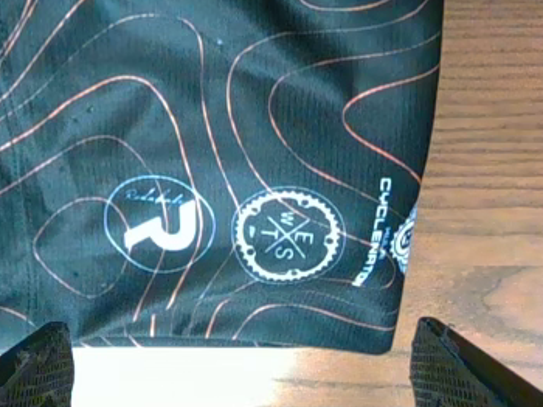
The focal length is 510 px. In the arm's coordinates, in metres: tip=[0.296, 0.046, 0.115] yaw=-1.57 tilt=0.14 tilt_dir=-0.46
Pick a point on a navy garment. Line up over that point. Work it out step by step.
Navy garment: pixel (104, 149)
Where the gripper would land: (223, 184)
Error right in the image: about -0.046 m
Error up in the image: about 0.013 m
Image right, in the arm's axes = (cos(yaw), sin(yaw)) = (cos(-1.57), sin(-1.57)) = (0.001, -1.000)
Image up, in the arm's axes = (-sin(yaw), cos(yaw)) = (1.000, 0.001)
Move = error right * image right + error up * image up = -0.046 * (0.001, -1.000) + 0.013 * (1.000, 0.001) = (0.013, 0.046) m
Target = tip + move = (0.296, 0.046) + (0.013, 0.046) = (0.309, 0.092) m
Length of the move = sqrt(0.013^2 + 0.046^2) = 0.048 m
Already lined up (within 0.02 m)? 0.048 >= 0.02, so no
